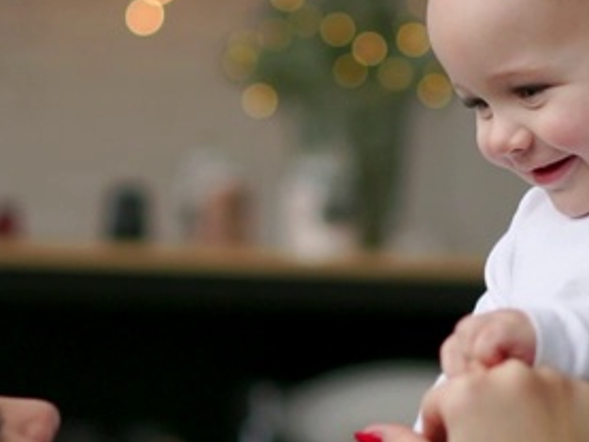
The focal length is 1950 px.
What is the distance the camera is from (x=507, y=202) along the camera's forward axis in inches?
220

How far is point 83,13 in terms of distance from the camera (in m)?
5.35

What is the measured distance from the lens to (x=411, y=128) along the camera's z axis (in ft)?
16.4

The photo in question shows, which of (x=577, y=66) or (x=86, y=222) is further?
(x=86, y=222)

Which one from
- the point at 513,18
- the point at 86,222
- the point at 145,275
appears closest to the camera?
the point at 513,18

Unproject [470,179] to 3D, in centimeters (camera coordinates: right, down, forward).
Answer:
(50, -12, 555)

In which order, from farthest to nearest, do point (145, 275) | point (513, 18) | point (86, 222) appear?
1. point (86, 222)
2. point (145, 275)
3. point (513, 18)

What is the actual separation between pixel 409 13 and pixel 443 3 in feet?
12.7

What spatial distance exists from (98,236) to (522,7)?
4418 mm

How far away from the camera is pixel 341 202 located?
4448mm

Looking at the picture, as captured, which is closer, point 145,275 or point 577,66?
point 577,66

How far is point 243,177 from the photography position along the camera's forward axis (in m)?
5.41

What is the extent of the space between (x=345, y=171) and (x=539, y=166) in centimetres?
351

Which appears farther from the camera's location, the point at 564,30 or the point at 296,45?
the point at 296,45

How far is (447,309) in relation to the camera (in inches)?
173

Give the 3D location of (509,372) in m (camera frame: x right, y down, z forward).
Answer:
(0.09, 0.06, 0.78)

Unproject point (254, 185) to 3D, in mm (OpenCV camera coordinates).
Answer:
(-113, -98, 5456)

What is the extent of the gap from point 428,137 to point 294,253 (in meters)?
1.20

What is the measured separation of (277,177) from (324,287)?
3.93 ft

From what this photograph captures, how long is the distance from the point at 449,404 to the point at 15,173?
4553 millimetres

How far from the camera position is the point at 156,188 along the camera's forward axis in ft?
17.6

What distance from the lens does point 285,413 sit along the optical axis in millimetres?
4615

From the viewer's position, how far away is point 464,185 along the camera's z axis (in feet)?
18.2
